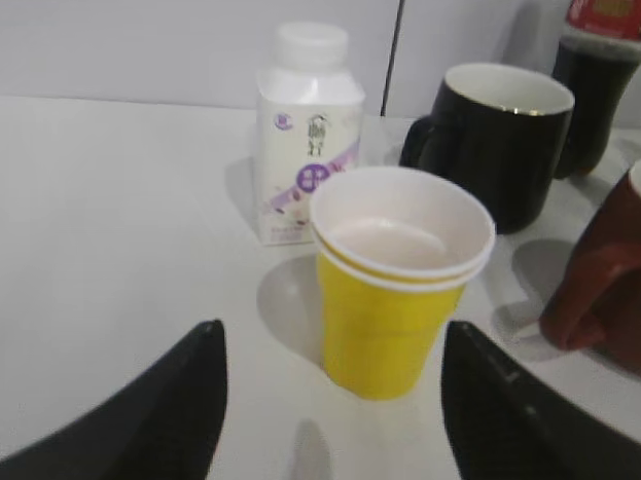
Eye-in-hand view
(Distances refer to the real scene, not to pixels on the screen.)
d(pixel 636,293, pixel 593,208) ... 169 mm
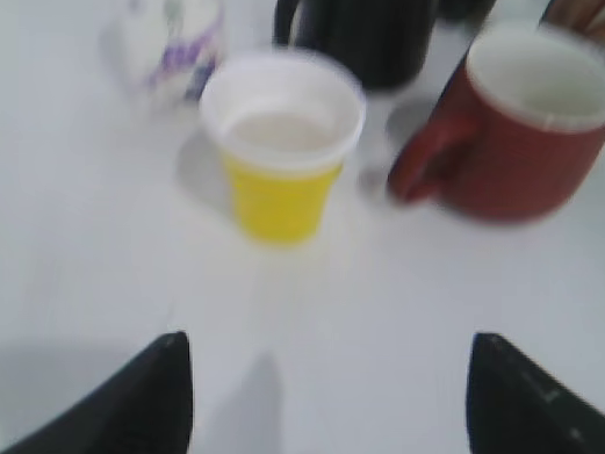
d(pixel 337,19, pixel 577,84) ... 141 mm
